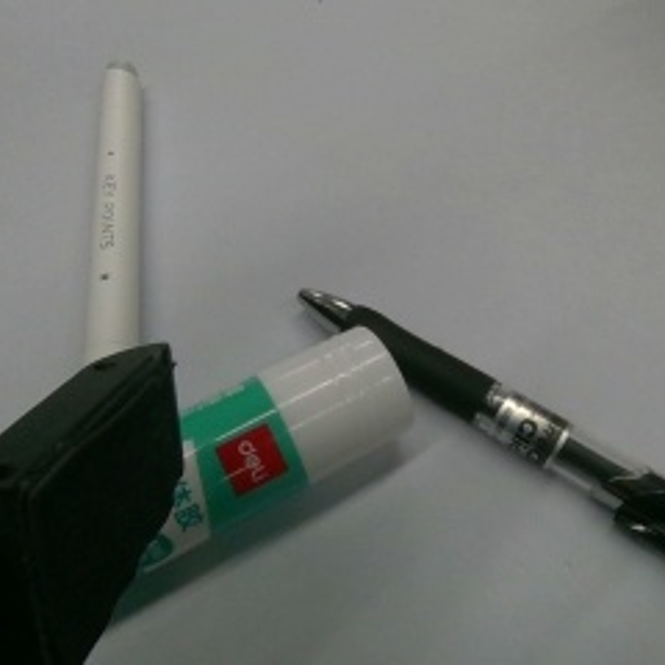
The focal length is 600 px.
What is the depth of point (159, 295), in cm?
16.2
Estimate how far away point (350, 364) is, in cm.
12.2
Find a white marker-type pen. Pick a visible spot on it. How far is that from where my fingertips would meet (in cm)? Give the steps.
Where the fingertips would meet: at (431, 372), depth: about 11.4 cm
White marker-type pen: at (112, 308), depth: about 14.5 cm
Forward = object depth - fingertip depth = 14.5 - 11.4 = 3.1 cm
Right of the fingertips: about -7.5 cm
Down from the fingertips: about -1.3 cm
Distance = sqrt(forward^2 + right^2 + down^2) = sqrt(3.1^2 + (-7.5)^2 + (-1.3)^2) = 8.2 cm
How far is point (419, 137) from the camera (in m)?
0.202
